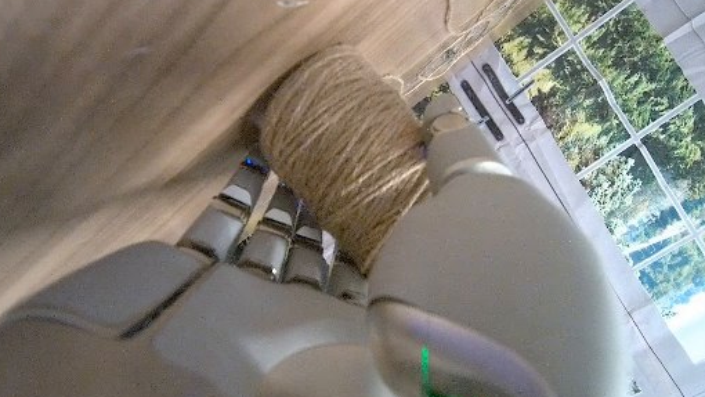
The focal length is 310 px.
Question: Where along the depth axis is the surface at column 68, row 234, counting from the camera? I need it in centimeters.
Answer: approx. 11.2 cm

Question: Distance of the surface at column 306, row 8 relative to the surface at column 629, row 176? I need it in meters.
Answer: approx. 0.719 m

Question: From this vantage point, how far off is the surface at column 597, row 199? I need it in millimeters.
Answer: approx. 591 mm

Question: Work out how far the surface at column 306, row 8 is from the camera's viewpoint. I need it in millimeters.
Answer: approx. 94 mm

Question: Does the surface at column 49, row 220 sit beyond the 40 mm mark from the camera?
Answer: yes

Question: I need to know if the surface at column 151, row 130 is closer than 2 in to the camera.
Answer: no

